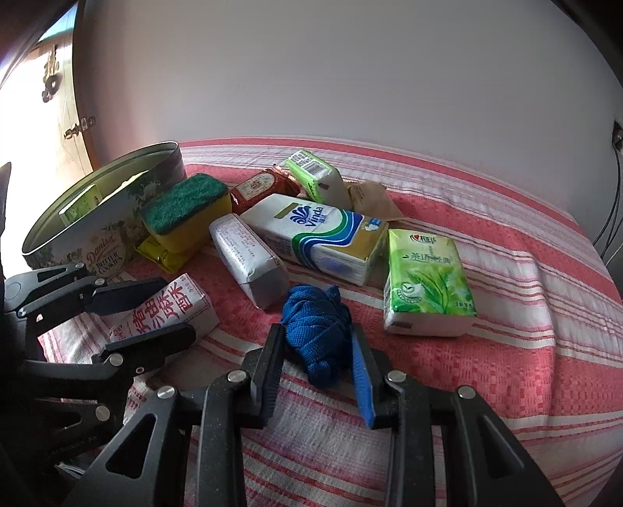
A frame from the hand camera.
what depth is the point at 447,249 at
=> Approx. 14.0 cm
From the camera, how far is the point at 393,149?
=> Approx. 38.3 cm
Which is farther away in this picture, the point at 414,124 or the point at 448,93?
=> The point at 414,124
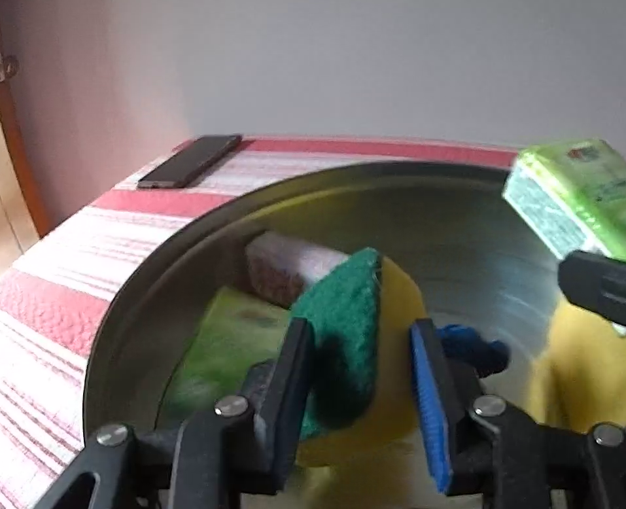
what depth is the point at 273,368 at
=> Approx. 9.7 cm
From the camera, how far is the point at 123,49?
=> Approx. 53.8 cm
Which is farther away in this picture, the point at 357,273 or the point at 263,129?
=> The point at 263,129
